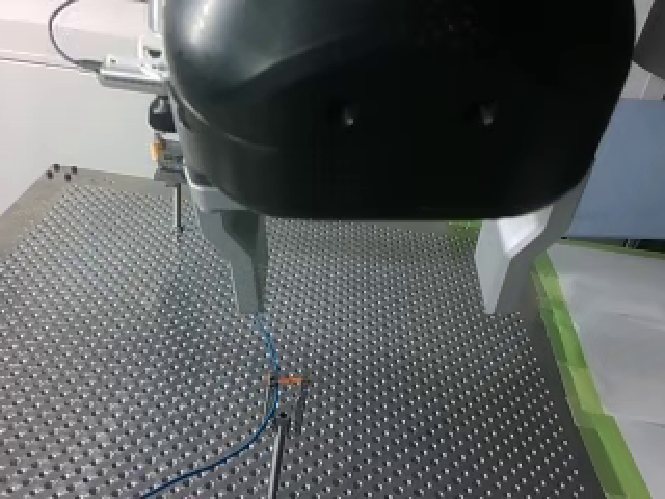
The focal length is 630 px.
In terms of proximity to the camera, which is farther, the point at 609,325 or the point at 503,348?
the point at 609,325

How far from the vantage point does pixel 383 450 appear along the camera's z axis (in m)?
0.648

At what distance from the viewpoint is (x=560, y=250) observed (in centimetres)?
108.2

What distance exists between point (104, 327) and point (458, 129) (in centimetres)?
73.4

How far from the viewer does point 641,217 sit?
1.159m

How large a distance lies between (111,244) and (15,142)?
2.747 feet

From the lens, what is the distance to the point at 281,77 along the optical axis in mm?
80

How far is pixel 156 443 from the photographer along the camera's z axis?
61.6 centimetres

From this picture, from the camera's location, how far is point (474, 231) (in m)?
1.094

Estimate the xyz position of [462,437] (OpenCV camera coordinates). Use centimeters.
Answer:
(14.0, 20.3, 67.8)

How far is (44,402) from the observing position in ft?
2.106

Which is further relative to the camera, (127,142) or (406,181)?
(127,142)

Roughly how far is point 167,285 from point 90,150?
2.862 feet

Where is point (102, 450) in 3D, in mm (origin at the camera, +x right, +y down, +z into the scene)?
(-220, 193, 601)

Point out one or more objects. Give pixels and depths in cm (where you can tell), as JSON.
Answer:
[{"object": "post", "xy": [279, 452], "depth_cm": 56.3}, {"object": "blue cable", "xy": [275, 360]}]

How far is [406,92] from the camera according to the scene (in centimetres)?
8.3

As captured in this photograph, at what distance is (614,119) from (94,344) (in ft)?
3.883

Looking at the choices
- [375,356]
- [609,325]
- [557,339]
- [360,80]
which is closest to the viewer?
[360,80]
